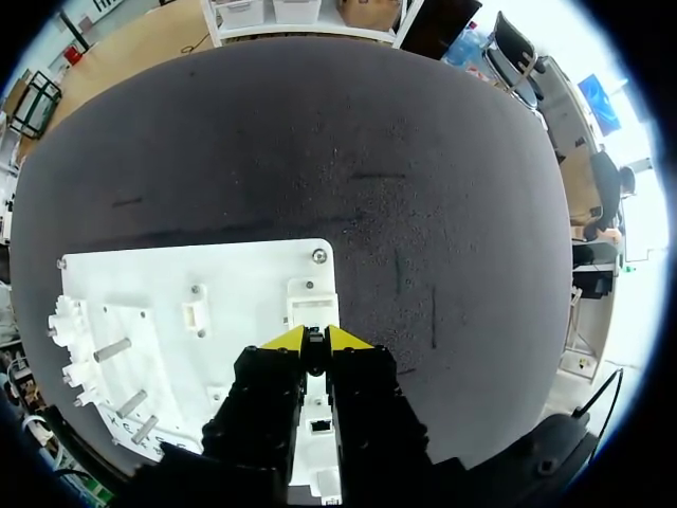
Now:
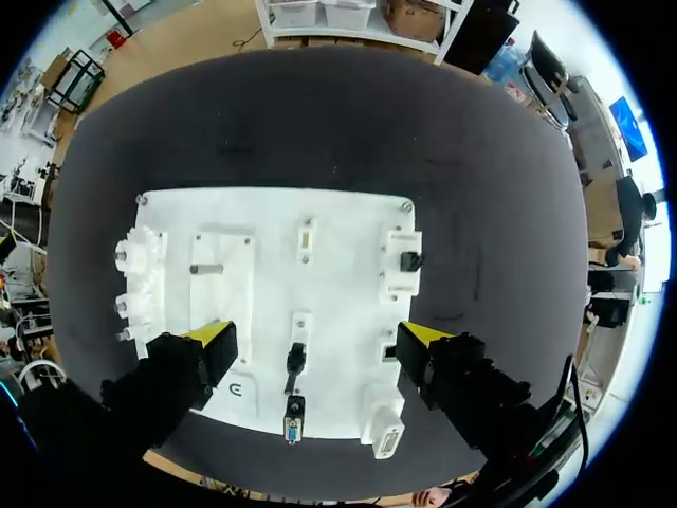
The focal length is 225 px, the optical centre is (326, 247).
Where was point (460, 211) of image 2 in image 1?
[404, 241]
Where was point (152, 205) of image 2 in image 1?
[70, 271]
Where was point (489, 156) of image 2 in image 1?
[444, 157]
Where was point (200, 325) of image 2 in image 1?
[132, 393]
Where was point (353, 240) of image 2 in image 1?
[252, 307]
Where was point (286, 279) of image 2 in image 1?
[190, 354]
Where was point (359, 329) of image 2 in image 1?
hidden
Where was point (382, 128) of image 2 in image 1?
[288, 143]
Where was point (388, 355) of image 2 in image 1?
[317, 428]
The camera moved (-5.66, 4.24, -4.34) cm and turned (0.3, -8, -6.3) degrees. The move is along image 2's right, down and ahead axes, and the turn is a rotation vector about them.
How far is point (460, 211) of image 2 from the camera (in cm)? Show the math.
In image 1: (404, 241)
Lens distortion: too large to triangulate
Depth by eye: about 20.2 cm
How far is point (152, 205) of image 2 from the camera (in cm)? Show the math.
In image 1: (70, 271)
Lens distortion: too large to triangulate
Depth by eye: about 19.1 cm
